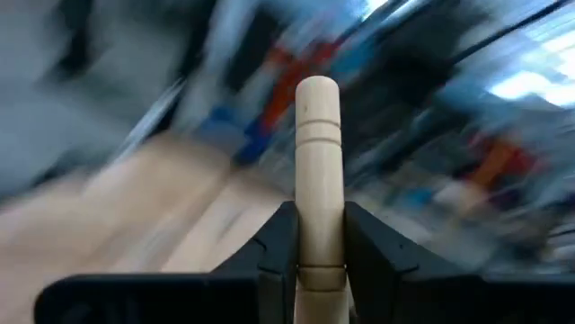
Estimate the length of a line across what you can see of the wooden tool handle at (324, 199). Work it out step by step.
Actual span ≈ 1.7 cm
Edge pixels: (296, 200), (343, 199)
Span in the image = √((343 − 296)² + (200 − 199)²) = 47 px
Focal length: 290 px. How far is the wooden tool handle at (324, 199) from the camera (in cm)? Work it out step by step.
Distance = focal length × actual span ÷ span in the image = 290 × 1.7 ÷ 47 = 10.5 cm
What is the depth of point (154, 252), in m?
0.368
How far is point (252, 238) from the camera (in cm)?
7.5
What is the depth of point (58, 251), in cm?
31.0
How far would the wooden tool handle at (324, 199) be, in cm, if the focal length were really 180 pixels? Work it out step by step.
Distance = focal length × actual span ÷ span in the image = 180 × 1.7 ÷ 47 = 6.5 cm
